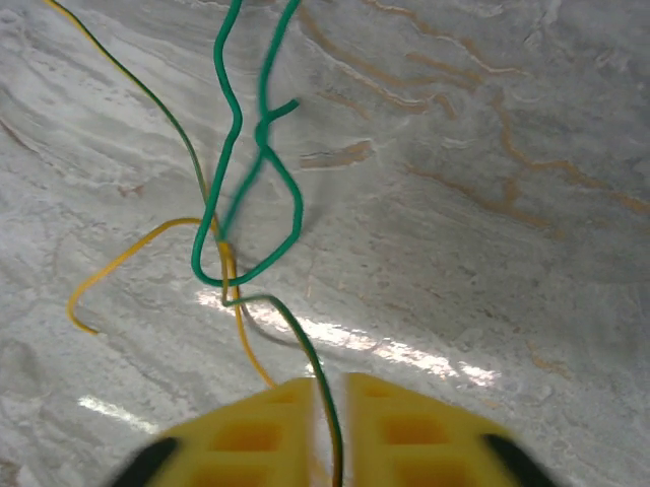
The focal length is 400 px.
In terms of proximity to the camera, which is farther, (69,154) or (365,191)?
(69,154)

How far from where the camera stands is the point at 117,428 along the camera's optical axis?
0.567ft

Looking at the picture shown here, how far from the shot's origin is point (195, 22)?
131 mm

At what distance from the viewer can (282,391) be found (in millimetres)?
82

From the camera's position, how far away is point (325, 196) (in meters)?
0.129

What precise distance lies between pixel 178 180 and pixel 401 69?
8.5 cm

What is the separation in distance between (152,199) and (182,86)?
0.042 meters

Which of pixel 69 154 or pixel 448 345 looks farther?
pixel 69 154

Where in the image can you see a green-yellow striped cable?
[302,340]

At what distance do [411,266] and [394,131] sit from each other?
1.65 inches

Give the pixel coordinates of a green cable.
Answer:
(218,183)

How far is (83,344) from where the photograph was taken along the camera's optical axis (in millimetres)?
170

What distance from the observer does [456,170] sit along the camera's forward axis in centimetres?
11.6

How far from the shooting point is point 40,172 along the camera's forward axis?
161 mm

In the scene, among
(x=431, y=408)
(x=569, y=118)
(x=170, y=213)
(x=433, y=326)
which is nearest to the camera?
(x=431, y=408)

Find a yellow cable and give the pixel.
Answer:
(127, 255)

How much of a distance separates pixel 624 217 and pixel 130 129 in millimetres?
161

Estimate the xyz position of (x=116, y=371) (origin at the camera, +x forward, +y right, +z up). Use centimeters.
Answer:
(16.7, -8.9, -5.4)

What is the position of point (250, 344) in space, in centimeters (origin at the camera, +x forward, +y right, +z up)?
(14.6, -2.8, -3.7)

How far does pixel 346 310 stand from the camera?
0.437 feet
